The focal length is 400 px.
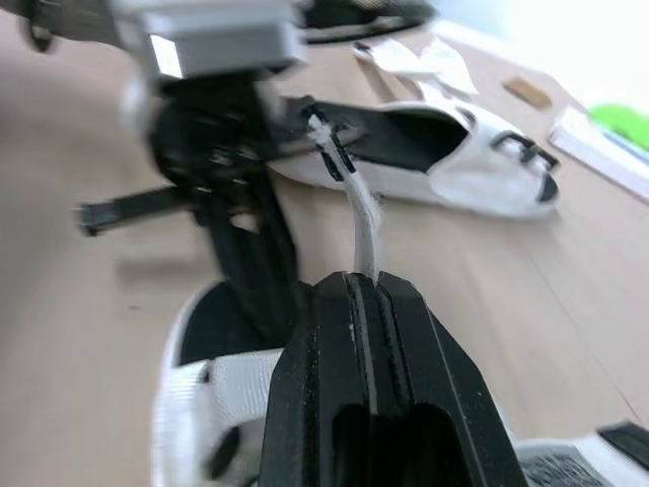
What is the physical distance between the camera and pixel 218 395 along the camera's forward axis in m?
0.105

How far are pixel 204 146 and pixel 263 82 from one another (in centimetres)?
2.9

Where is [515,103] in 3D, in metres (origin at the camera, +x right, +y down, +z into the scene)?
(0.305, -0.226, 0.618)

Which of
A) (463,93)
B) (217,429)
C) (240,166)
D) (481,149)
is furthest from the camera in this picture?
(463,93)

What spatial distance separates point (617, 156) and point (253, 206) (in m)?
0.549

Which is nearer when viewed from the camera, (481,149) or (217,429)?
(217,429)

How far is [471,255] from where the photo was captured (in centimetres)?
28.9

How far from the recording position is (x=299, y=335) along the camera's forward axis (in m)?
0.070

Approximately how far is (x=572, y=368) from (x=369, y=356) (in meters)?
0.243

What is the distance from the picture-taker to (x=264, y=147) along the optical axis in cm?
14.6

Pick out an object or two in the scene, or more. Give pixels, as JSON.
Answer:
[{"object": "thin white strap", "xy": [361, 218]}]

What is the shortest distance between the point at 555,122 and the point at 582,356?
49.8 cm

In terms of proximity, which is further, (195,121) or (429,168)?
(429,168)

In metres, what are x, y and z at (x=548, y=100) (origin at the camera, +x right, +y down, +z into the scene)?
(0.392, -0.254, 0.677)

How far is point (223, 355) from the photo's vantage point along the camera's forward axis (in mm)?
120

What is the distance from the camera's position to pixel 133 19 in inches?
4.30

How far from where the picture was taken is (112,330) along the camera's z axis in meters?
0.166

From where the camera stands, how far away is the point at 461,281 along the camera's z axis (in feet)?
0.869
